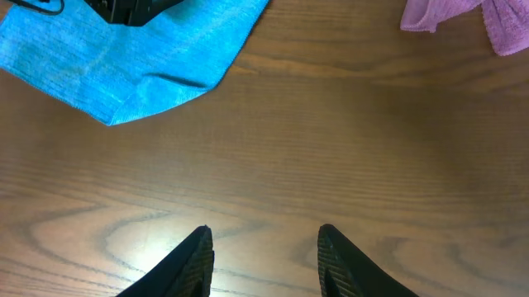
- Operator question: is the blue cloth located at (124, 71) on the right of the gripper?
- no
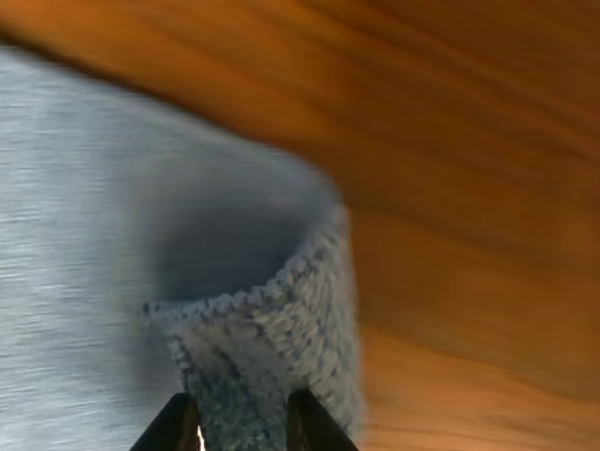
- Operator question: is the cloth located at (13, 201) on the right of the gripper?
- no
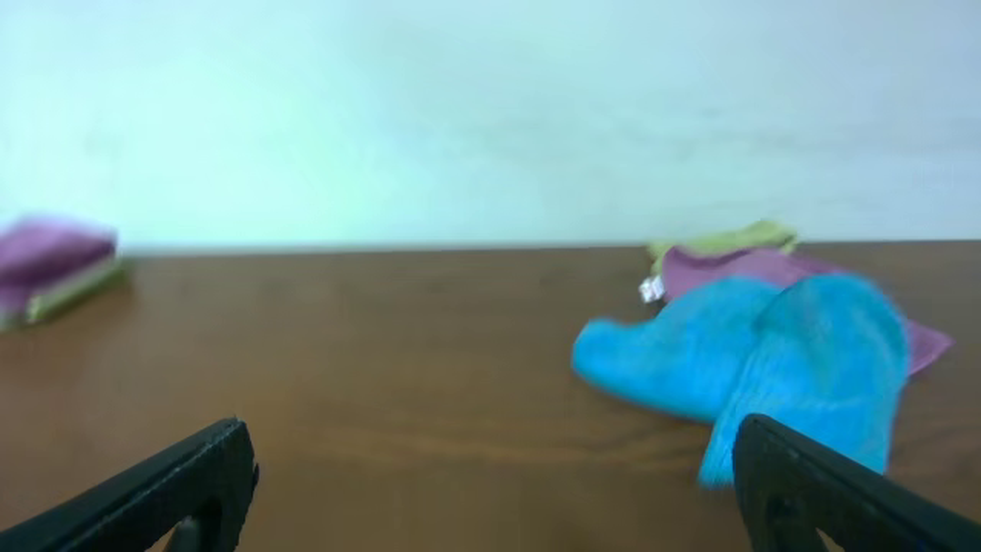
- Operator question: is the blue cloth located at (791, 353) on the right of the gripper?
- yes
